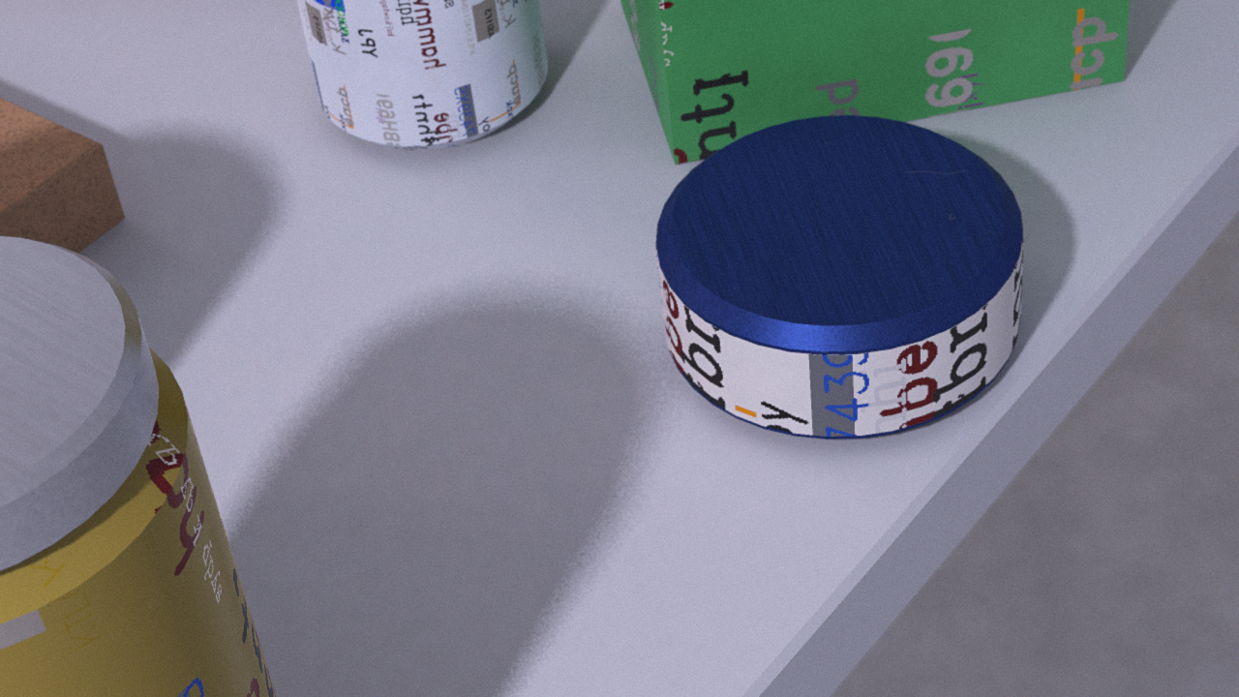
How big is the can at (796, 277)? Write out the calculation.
Physical size ≈ 8.2 cm
Opposite edges: (659, 277), (1021, 277)
Size in the image = 1021 − 659 = 362 px
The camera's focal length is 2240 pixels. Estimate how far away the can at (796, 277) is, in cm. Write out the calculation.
Distance = focal length × physical size ÷ size in the image = 2240 × 8.2 ÷ 362 = 50.7 cm
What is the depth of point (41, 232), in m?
0.576
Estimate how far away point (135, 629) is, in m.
0.333
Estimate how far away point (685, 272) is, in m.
0.508
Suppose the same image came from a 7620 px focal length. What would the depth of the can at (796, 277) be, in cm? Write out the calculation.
Distance = focal length × physical size ÷ size in the image = 7620 × 8.2 ÷ 362 = 172.6 cm
